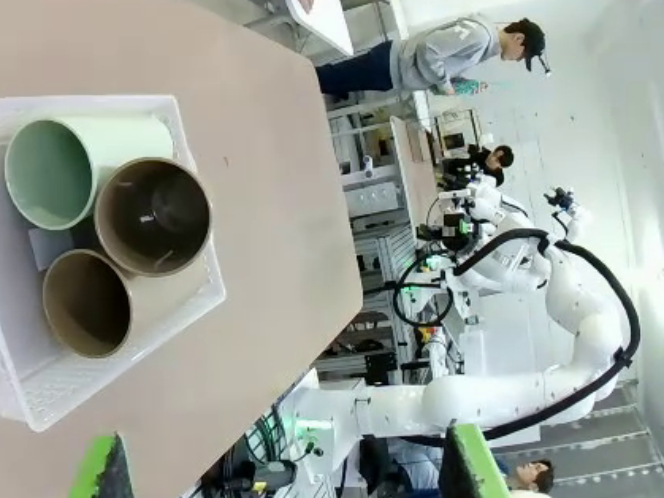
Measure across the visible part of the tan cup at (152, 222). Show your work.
Actual size ≈ 8.9 cm
Edge pixels: (152, 159), (152, 276)
Size in pixels = 276 − 159 = 117 px
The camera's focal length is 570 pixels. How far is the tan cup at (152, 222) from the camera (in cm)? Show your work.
Distance from the camera = focal length × actual size / size in pixels = 570 × 8.9 / 117 = 43.4 cm
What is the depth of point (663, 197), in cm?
324.6
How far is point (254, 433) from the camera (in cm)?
104.5
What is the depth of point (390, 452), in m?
2.462
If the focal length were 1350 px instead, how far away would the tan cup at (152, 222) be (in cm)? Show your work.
Distance from the camera = focal length × actual size / size in pixels = 1350 × 8.9 / 117 = 102.7 cm
